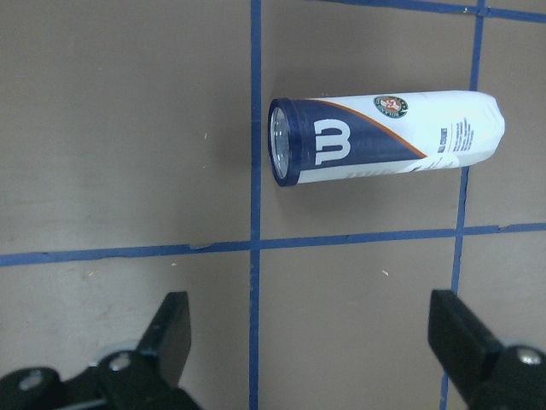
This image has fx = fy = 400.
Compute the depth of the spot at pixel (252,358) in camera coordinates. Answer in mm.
About 422 mm.
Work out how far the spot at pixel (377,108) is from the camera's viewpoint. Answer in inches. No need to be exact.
13 in from the camera.
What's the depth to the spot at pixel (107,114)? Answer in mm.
About 350 mm.
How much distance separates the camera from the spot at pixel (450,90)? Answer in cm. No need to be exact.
Its depth is about 43 cm.
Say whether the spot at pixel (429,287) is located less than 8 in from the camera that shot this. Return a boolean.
false
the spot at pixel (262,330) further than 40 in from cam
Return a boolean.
false
